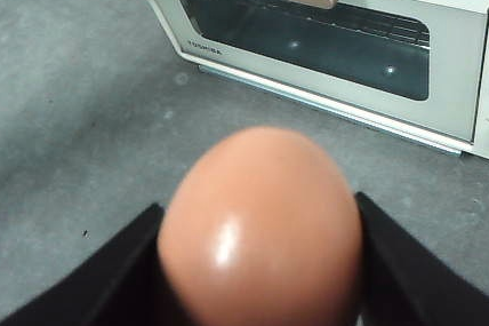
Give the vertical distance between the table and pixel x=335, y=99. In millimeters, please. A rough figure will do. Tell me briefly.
Relative to the table, the height of pixel x=335, y=99 is 33 mm.
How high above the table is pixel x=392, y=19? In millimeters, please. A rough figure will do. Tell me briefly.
Relative to the table, the height of pixel x=392, y=19 is 151 mm.
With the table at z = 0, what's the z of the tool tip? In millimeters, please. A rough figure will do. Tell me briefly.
To bring its tips level with the table, the hand must descend 284 mm.
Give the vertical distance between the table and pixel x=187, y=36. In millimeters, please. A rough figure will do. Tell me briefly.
Measured up from the table, pixel x=187, y=36 is at 61 mm.
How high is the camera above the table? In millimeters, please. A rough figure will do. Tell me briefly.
The lens's height over the table is 396 mm.
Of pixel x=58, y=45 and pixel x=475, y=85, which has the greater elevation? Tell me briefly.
The one that's higher is pixel x=475, y=85.
